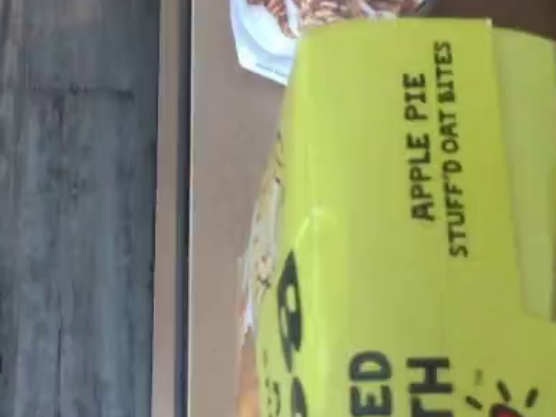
How far does the tan shelf board at (216, 249) lie from the point of view of this shot? Reply in plain English.
Depth: 30 centimetres.
Pixel (209, 217) closer than pixel (104, 286)? Return a boolean.
true
Let me know the depth of pixel (273, 55). Reply in plain English.
Close to 31 centimetres.
depth check: pixel (15, 3) vs pixel (513, 26), which is farther
Reply in plain English.
Pixel (15, 3) is the farther one.
what is distance of pixel (216, 252) to the camera
Reply in plain English.
That's 30 centimetres.
What distance separates pixel (279, 84) from the camera? Reply in plain English.
Pixel (279, 84) sits about 33 centimetres away.
